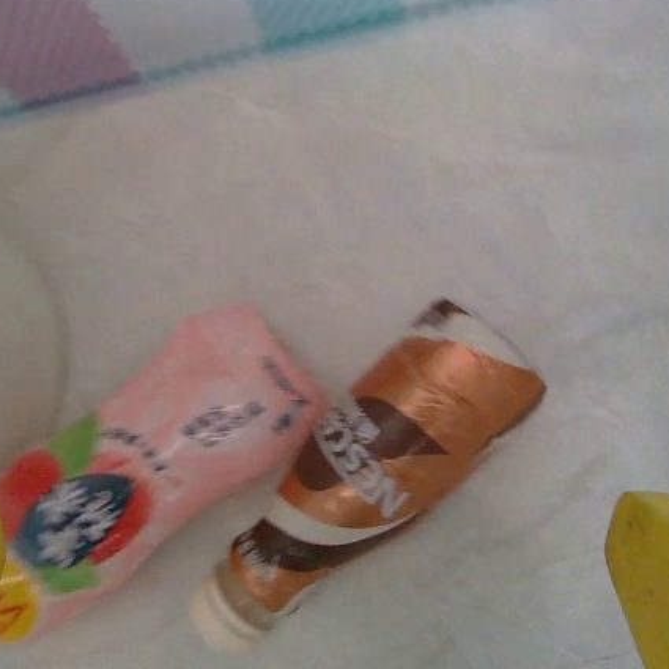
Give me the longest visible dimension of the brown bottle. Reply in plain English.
Measured along its longest side, the brown bottle is about 16.4 centimetres.

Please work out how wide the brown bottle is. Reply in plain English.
The real width of the brown bottle is roughly 4.6 centimetres.

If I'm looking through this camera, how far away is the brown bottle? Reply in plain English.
The brown bottle is at a depth of 21.7 centimetres.

